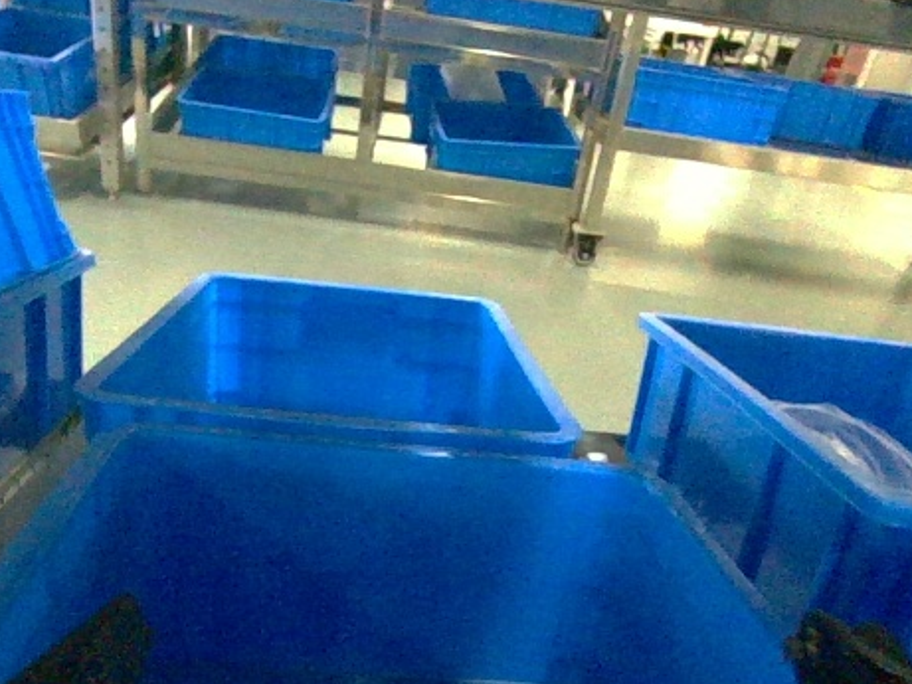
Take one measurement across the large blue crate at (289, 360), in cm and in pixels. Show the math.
Real span ≈ 32.0 cm
Endpoints: (113, 352), (540, 372)
Span in pixels = √((540 − 113)² + (372 − 352)²) = 427 px
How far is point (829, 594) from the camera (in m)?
0.522
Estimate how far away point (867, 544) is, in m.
0.488
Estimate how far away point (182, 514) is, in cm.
46.1
